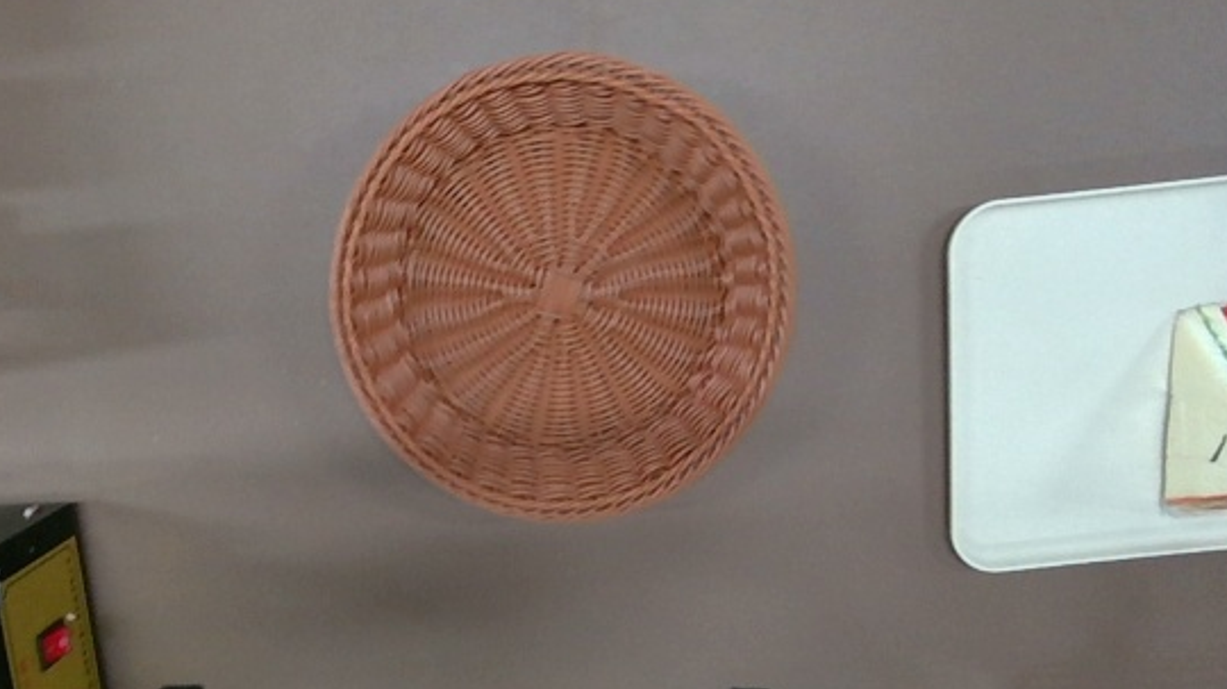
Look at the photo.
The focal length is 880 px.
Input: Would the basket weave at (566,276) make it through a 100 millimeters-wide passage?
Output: Nope
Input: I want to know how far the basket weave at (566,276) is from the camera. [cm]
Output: About 59.5 centimeters
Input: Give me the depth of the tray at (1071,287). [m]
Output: About 0.605 meters
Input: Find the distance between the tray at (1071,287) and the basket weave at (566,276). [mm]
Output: About 349 millimeters
